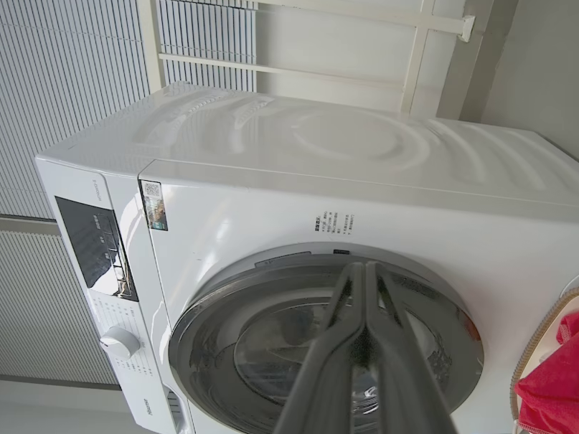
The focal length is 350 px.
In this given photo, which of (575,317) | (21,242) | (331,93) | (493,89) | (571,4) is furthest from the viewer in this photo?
(21,242)

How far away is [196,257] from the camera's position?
0.487 m

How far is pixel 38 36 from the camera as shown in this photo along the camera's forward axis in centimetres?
119.2

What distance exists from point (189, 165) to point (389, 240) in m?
0.265

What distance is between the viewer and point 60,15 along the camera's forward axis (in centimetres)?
115.1

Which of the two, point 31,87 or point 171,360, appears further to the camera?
point 31,87

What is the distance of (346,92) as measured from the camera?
1217mm

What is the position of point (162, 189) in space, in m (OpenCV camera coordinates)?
(-0.146, -0.032, 0.444)

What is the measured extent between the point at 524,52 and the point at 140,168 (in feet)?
3.210

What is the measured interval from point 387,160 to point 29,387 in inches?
92.20

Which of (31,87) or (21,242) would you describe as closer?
(31,87)

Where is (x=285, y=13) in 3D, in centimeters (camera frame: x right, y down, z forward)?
(-1.1, -64.6, 112.6)

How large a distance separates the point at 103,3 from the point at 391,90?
36.06 inches

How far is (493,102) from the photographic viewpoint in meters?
1.018

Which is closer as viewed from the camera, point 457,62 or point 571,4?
point 571,4

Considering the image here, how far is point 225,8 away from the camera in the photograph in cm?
110.1

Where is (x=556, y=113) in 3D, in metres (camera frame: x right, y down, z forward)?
(0.587, -0.231, 0.684)

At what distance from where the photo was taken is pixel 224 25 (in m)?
1.130

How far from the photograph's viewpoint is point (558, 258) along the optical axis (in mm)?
399

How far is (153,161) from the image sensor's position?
1.547 feet

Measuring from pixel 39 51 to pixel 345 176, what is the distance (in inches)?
48.64

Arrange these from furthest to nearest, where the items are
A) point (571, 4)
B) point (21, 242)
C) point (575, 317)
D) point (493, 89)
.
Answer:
1. point (21, 242)
2. point (493, 89)
3. point (571, 4)
4. point (575, 317)

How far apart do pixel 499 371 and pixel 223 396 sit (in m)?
0.449
